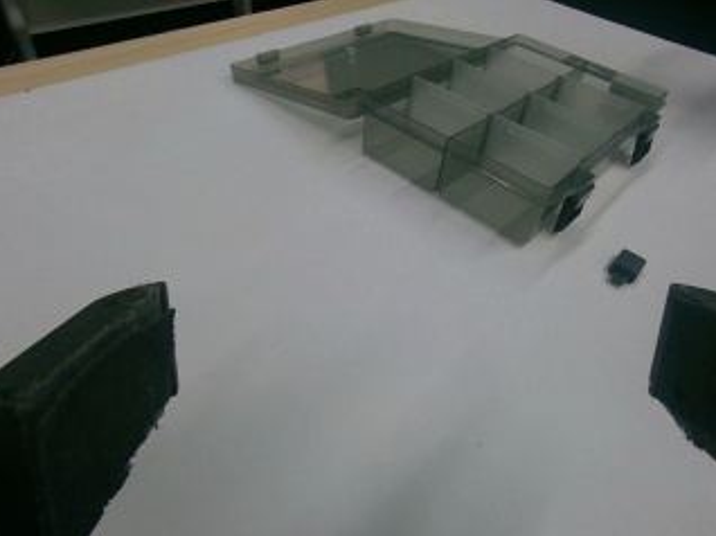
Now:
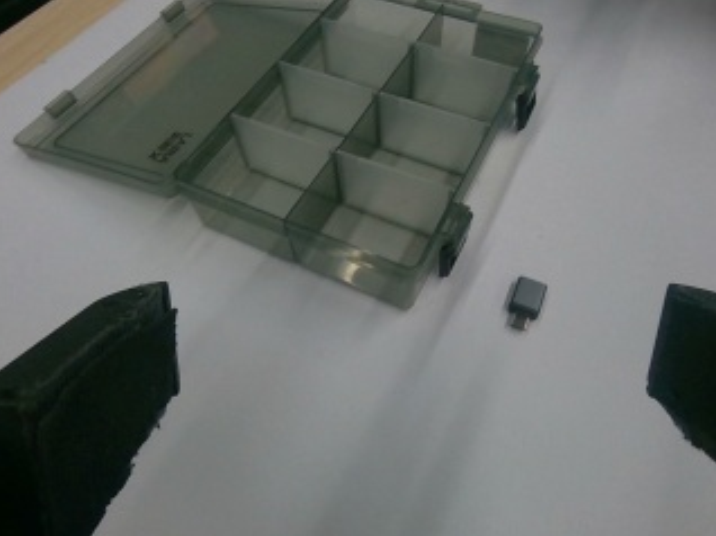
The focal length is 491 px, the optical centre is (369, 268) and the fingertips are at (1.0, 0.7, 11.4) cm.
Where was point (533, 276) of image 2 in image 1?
[634, 252]
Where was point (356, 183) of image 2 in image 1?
[498, 148]
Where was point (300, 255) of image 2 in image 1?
[443, 185]
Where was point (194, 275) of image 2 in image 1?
[341, 184]
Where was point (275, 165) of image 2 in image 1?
[433, 124]
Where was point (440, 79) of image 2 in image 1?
[578, 103]
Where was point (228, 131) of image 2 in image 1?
[407, 88]
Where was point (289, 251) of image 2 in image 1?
[434, 180]
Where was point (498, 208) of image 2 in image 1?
[606, 208]
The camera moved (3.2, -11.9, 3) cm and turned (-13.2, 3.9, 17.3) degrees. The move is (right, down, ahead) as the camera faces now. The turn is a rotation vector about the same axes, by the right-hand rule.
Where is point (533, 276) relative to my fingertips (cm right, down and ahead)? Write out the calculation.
In image 1: (634, 252)
Lens distortion: small
Without the rotation = (634, 252) rotated by (13.2, -3.9, -17.3) degrees = (571, 64)
Shift in y = 64 − 276 = -212 px
Pixels from centre = 64 − 268 = -204 px
Depth = (focal length × move down − pixels from centre × move ahead) ÷ shift = (491 × (-11.9) − (-204) × 3) ÷ (-212) = (-5842.9 − (-612)) ÷ (-212) = -5230.9 ÷ (-212) = 24.7 cm
Right of the camera = (x − centre x) × depth ÷ focal length = (533 − 369) × 24.7 ÷ 491 = 8.3 cm
Down from the camera = (y − centre y) × depth ÷ focal length = (276 − 268) × 24.7 ÷ 491 = 0.4 cm
From the fingertips = (right, down, depth) − fingertips = (8.3, 0.4, 24.7) − (1.0, 0.7, 11.4) = (7.3, -0.3, 13.3) cm
Would the fingertips close on that exact spot? no
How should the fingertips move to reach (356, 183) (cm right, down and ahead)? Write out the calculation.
In image 1: (498, 148)
Lens distortion: small
Without the rotation = (498, 148) rotated by (13.2, -3.9, -17.3) degrees = (411, -9)
Shift in y = -9 − 183 = -192 px
Pixels from centre = -9 − 268 = -277 px
Depth = (focal length × move down − pixels from centre × move ahead) ÷ shift = (491 × (-11.9) − (-277) × 3) ÷ (-192) = (-5842.9 − (-831)) ÷ (-192) = -5011.9 ÷ (-192) = 26.1 cm
Right of the camera = (x − centre x) × depth ÷ focal length = (356 − 369) × 26.1 ÷ 491 = -0.7 cm
Down from the camera = (y − centre y) × depth ÷ focal length = (183 − 268) × 26.1 ÷ 491 = -4.5 cm
From the fingertips = (right, down, depth) − fingertips = (-0.7, -4.5, 26.1) − (1.0, 0.7, 11.4) = (-1.7, -5.2, 14.7) cm
Would the fingertips close on that exact spot? no
